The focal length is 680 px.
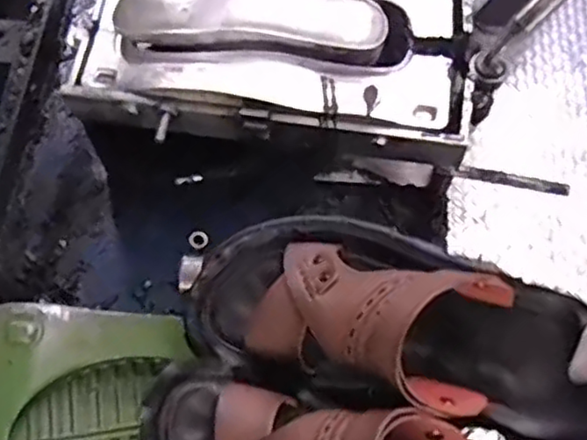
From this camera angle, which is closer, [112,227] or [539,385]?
[539,385]

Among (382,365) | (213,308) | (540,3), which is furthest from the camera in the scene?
(540,3)

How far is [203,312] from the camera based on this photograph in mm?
476

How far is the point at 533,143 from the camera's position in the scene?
152.4cm

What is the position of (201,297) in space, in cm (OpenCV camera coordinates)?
(-6.5, 5.5, 47.6)

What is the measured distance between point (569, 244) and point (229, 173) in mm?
893

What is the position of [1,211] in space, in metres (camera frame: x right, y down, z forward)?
(-0.314, -0.008, 0.732)

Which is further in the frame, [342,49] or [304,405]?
[342,49]

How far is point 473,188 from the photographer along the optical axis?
1.427m

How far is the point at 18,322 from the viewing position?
50.4 centimetres

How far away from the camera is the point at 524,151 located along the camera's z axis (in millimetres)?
1529

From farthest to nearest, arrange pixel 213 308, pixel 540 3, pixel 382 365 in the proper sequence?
pixel 540 3 > pixel 213 308 > pixel 382 365

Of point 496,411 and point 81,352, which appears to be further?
point 81,352

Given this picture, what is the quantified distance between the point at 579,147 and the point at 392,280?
124.5 cm

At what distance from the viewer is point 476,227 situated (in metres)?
1.411

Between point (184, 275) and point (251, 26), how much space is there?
0.249 metres

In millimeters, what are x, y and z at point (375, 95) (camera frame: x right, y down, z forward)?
(73, -111, 619)

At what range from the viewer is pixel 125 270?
2.324 feet

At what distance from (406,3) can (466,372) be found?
1.235ft

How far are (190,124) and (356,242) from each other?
0.234 meters

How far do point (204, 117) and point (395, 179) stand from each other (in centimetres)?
23.0

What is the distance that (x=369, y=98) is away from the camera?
0.617 meters

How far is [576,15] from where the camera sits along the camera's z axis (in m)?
1.671
